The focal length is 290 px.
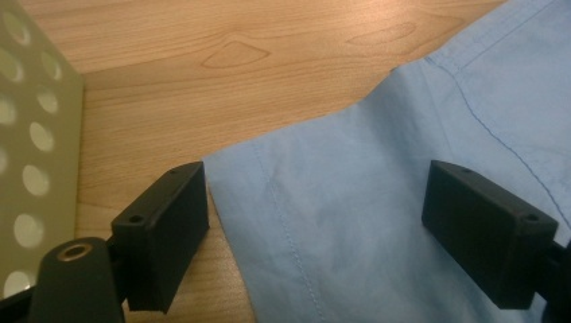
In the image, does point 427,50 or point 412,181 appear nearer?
point 412,181

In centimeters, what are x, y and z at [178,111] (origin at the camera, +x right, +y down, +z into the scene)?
(-4.5, -2.1, 12.2)

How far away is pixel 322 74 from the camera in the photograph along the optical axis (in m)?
0.13

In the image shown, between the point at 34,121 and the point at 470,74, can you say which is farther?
the point at 470,74

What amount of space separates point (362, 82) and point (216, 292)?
3.99 inches

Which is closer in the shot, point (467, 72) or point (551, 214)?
point (551, 214)

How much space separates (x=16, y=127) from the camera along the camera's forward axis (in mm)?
81

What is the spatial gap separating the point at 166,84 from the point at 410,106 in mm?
100

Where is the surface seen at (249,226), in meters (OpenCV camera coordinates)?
(-0.012, 0.022, 0.099)

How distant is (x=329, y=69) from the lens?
132mm

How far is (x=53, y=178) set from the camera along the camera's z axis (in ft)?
0.30

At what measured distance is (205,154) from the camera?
114mm

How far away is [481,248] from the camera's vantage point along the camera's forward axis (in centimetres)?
6.7

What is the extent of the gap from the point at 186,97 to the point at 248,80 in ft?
0.09

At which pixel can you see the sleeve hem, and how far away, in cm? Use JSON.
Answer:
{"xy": [283, 222], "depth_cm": 8.9}

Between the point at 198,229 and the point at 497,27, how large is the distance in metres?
0.15

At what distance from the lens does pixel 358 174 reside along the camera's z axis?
0.10 m

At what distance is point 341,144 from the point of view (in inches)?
3.94
